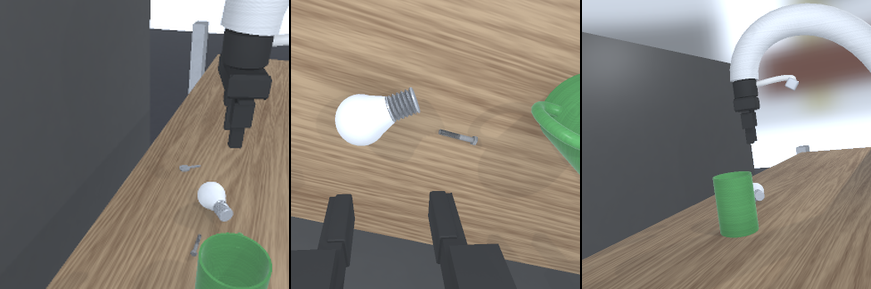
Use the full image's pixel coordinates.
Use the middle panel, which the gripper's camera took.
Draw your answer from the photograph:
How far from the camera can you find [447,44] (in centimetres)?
27.8

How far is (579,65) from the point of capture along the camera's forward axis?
0.306m

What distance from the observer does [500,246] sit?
0.432 metres

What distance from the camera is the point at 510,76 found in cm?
30.2

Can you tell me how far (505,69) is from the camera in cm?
29.8

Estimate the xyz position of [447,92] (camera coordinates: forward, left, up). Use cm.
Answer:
(30.2, -1.1, 5.1)

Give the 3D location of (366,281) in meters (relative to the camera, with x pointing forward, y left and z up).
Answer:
(0.671, 0.167, -0.331)

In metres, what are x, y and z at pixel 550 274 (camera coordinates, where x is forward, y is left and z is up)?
(0.944, -0.350, -0.404)

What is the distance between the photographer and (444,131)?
1.041 ft

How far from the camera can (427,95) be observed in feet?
0.986

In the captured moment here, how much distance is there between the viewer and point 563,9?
0.278m

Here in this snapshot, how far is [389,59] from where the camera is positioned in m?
0.277
